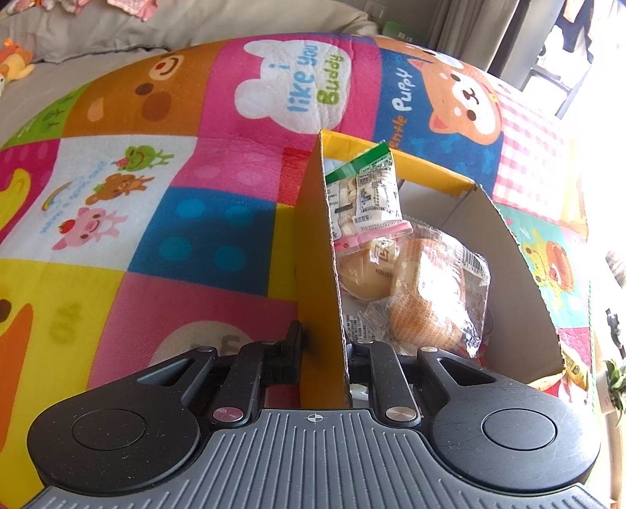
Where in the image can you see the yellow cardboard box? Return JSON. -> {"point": [317, 251]}
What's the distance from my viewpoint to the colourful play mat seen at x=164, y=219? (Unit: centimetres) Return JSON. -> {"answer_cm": 20.9}
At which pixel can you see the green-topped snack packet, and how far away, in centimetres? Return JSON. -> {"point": [364, 188], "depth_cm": 19.0}
